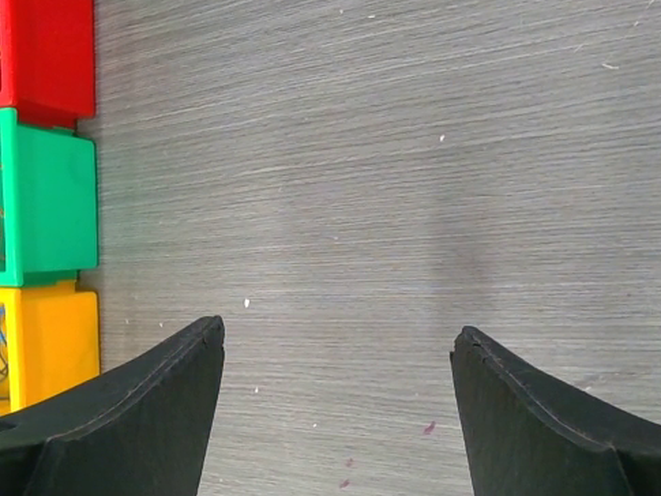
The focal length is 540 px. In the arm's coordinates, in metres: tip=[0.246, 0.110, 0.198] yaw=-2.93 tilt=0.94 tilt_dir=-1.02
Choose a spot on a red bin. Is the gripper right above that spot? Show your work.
Red bin: at (33, 12)
Where the gripper would land: (469, 298)
Error right in the image ≈ -0.290 m
Error up in the image ≈ 0.194 m
Image right, in the arm's axes = (cos(yaw), sin(yaw)) = (cos(-2.93), sin(-2.93)) = (-0.978, -0.210)
Image up, in the arm's axes = (-sin(yaw), cos(yaw)) = (0.210, -0.978)
Move = error right × image right + error up × image up = -0.290 × (-0.978, -0.210) + 0.194 × (0.210, -0.978) = (0.324, -0.129) m
New position = tip + move = (0.246, 0.110) + (0.324, -0.129) = (0.570, -0.019) m
Length of the move = √(0.324² + (-0.129)²) = 0.349 m
Lined up (within 0.02 m)? 0.349 ≥ 0.02, so no
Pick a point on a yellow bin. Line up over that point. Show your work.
Yellow bin: at (51, 322)
Where the gripper would land: (469, 298)
Error right in the image ≈ -0.290 m
Error up in the image ≈ -0.024 m
Image right, in the arm's axes = (cos(yaw), sin(yaw)) = (cos(-2.93), sin(-2.93)) = (-0.978, -0.210)
Image up, in the arm's axes = (-sin(yaw), cos(yaw)) = (0.210, -0.978)
Move = error right × image right + error up × image up = -0.290 × (-0.978, -0.210) + (-0.024) × (0.210, -0.978) = (0.279, 0.084) m
New position = tip + move = (0.246, 0.110) + (0.279, 0.084) = (0.525, 0.194) m
Length of the move = √(0.279² + 0.084²) = 0.291 m
Lined up already (within 0.02 m)? 0.291 ≥ 0.02, so no
